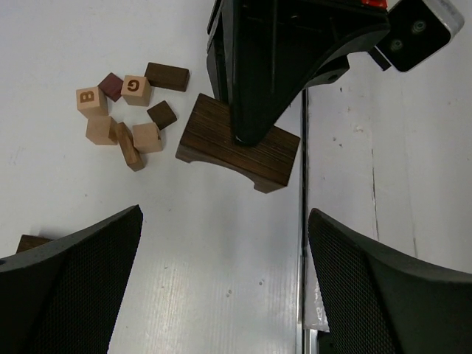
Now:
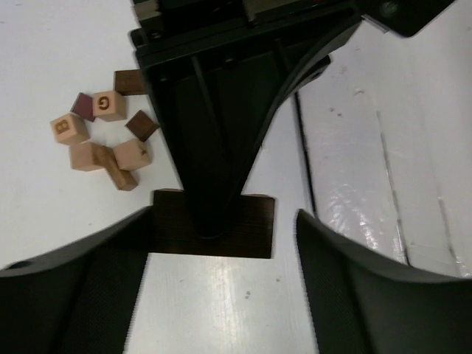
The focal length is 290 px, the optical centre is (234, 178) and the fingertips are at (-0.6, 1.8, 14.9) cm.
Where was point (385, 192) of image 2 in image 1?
[370, 219]
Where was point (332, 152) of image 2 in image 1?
[329, 175]
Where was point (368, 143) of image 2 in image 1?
[361, 174]
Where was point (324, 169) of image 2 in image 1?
[320, 188]
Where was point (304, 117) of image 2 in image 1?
[309, 140]
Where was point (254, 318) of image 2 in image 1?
[231, 318]
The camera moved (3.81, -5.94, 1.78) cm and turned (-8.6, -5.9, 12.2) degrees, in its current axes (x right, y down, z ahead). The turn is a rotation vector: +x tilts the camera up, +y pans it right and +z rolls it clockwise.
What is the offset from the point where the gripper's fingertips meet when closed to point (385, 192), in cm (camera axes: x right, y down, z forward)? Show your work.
In image 1: (370, 219)
Lens distortion: small
With the camera's turn undone = (370, 219) rotated by (8.6, 5.9, -12.2) degrees = (409, 142)
Disparity in y = 142 - 192 = -50 px
Pixels from centre = 142 - 178 = -36 px
Depth = (focal length * move down - pixels from centre * move ahead) / disparity = (290 * (-5.94) - (-36) * 1.78) / (-50) = (-1722.6 - (-64.08)) / (-50) = -1658.52 / (-50) = 33.2 cm
Right of the camera = (x - centre x) * depth / focal length = (385 - 234) * 33.2 / 290 = 17.3 cm
Down from the camera = (y - centre y) * depth / focal length = (192 - 178) * 33.2 / 290 = 1.6 cm
From the fingertips = (right, down, depth) - fingertips = (17.3, 1.6, 33.2) - (-0.6, 1.8, 14.9) = (17.9, -0.2, 18.3) cm
Between the fingers? no
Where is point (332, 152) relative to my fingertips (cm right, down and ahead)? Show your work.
In image 1: (329, 175)
Lens distortion: small
With the camera's turn undone = (329, 175) rotated by (8.6, 5.9, -12.2) degrees = (358, 106)
Disparity in y = 106 - 152 = -46 px
Pixels from centre = 106 - 178 = -72 px
Depth = (focal length * move down - pixels from centre * move ahead) / disparity = (290 * (-5.94) - (-72) * 1.78) / (-46) = (-1722.6 - (-128.16)) / (-46) = -1594.44 / (-46) = 34.7 cm
Right of the camera = (x - centre x) * depth / focal length = (332 - 234) * 34.7 / 290 = 11.7 cm
Down from the camera = (y - centre y) * depth / focal length = (152 - 178) * 34.7 / 290 = -3.1 cm
From the fingertips = (right, down, depth) - fingertips = (11.7, -3.1, 34.7) - (-0.6, 1.8, 14.9) = (12.3, -4.9, 19.8) cm
Between the fingers? no
